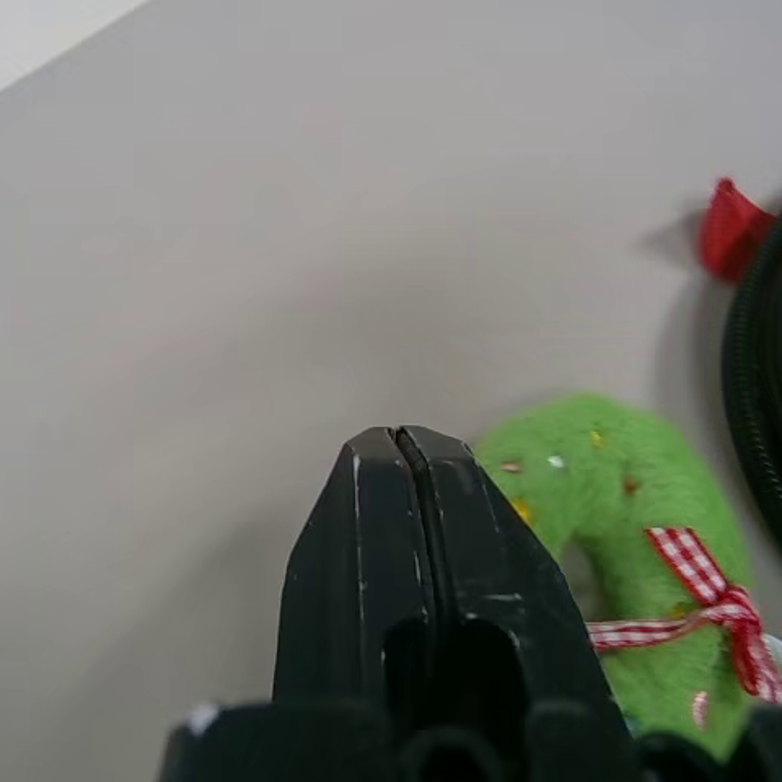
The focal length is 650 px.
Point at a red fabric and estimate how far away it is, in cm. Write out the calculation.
Position in the image: (735, 228)
Edge pixels: (708, 268), (748, 199)
Span in pixels = √((748 − 708)² + (268 − 199)²) = 80 px
True span ≈ 1.9 cm
Depth = focal length × true span ÷ span in pixels = 650 × 1.9 ÷ 80 = 15.4 cm
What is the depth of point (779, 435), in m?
0.128
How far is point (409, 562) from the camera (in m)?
0.065
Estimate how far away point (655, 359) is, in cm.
16.1
